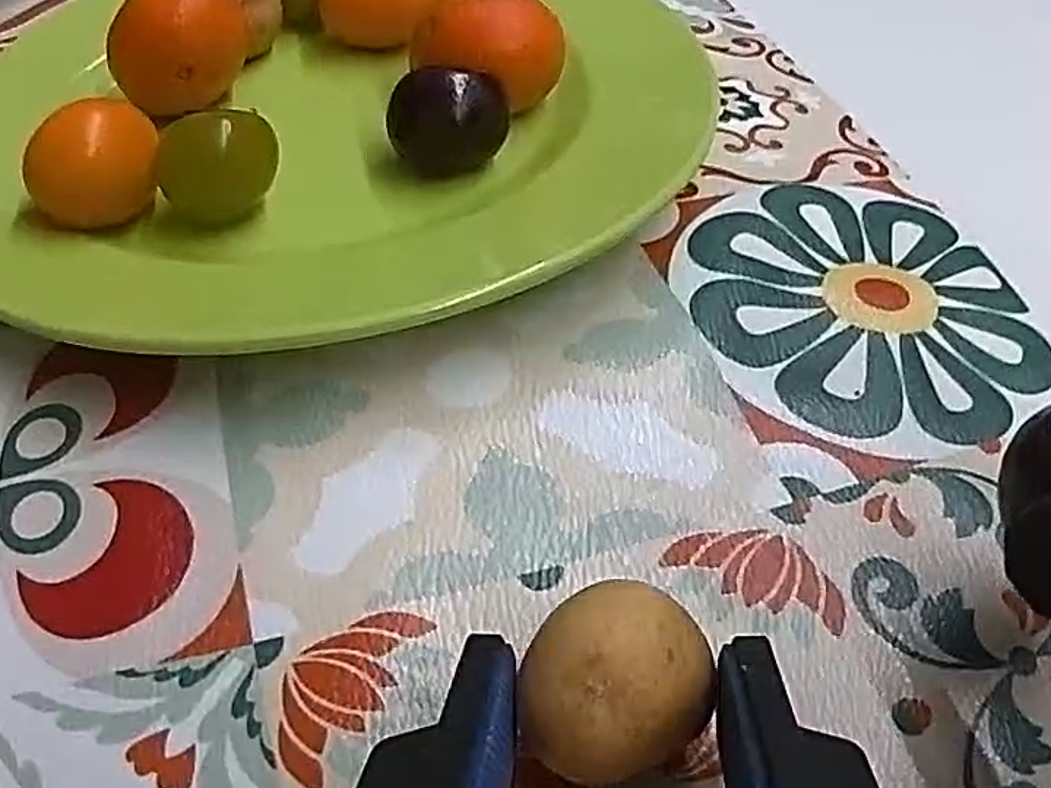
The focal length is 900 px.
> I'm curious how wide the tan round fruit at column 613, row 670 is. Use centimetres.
2.8 centimeters
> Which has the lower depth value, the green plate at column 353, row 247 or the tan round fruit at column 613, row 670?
the tan round fruit
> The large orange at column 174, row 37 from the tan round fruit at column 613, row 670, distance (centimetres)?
19.4 centimeters
